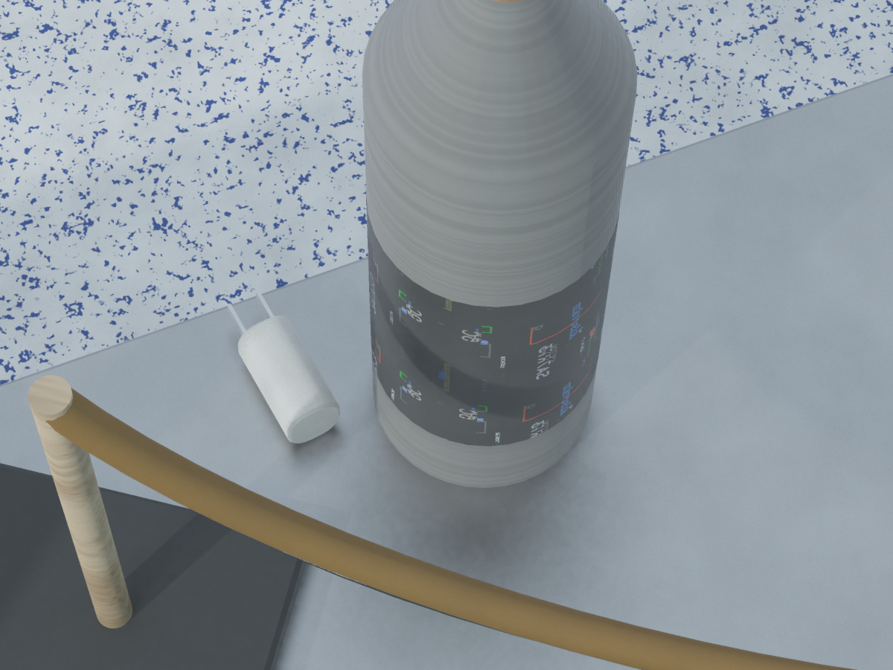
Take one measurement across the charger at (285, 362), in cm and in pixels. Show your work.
Physical size ≈ 2.4 cm
Edges: (254, 380), (307, 350)
Size in pixels = √((307 − 254)² + (380 − 350)²) = 61 px
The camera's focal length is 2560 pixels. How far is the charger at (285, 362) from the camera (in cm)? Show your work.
Distance = focal length × physical size ÷ size in pixels = 2560 × 2.4 ÷ 61 = 100.7 cm
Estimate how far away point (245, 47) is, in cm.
185.1
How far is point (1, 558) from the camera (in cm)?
97.6
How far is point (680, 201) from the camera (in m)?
1.066
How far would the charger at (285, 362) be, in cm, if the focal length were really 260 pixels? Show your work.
Distance = focal length × physical size ÷ size in pixels = 260 × 2.4 ÷ 61 = 10.2 cm
